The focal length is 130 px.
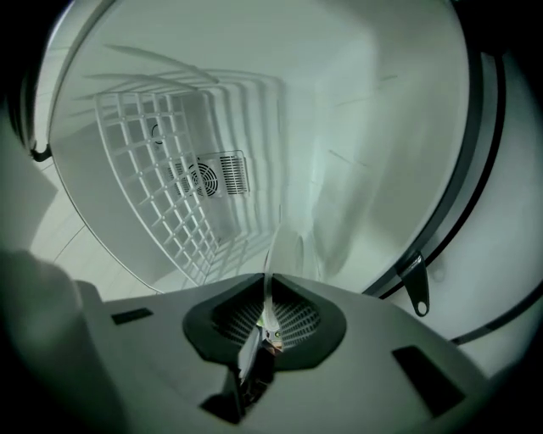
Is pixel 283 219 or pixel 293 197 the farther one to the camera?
pixel 283 219

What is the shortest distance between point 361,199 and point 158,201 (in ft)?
1.305

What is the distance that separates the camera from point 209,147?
0.225 meters

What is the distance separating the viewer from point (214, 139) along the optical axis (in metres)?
0.216

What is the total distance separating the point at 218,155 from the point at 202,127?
0.208 feet

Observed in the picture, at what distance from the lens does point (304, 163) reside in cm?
23.5

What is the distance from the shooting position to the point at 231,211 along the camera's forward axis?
12.64 inches

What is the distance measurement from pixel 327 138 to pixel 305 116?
0.176 ft

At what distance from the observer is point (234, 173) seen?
0.259 meters

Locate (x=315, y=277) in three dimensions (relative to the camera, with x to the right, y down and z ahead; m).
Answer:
(0.086, 0.123, 0.226)

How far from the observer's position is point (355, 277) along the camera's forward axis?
4.56 inches

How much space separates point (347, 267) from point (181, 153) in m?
0.303

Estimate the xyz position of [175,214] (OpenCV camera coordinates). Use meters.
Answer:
(-0.264, 0.002, 0.306)

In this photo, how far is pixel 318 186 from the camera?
240 millimetres

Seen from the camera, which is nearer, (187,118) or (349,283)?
(349,283)

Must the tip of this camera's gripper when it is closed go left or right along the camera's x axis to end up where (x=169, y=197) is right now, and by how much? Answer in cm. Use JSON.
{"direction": "left", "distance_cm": 15.2}

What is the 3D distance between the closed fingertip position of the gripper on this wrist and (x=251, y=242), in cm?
24.2

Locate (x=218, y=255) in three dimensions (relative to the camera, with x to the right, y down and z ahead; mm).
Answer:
(-136, 108, 311)

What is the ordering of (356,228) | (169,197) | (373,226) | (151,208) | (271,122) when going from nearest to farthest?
(373,226), (356,228), (169,197), (271,122), (151,208)

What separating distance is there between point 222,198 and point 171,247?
7.95 inches

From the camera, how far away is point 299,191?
0.896ft

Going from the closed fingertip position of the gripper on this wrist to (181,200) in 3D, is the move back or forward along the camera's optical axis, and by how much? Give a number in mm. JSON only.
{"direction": "forward", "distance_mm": 90}

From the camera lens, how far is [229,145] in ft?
0.734

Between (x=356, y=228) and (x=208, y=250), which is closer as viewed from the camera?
(x=356, y=228)

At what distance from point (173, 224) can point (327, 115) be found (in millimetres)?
425

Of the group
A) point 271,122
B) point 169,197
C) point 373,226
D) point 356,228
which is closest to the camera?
point 373,226

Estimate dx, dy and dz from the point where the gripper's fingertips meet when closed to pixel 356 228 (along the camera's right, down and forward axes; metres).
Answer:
(0.097, -0.038, 0.013)
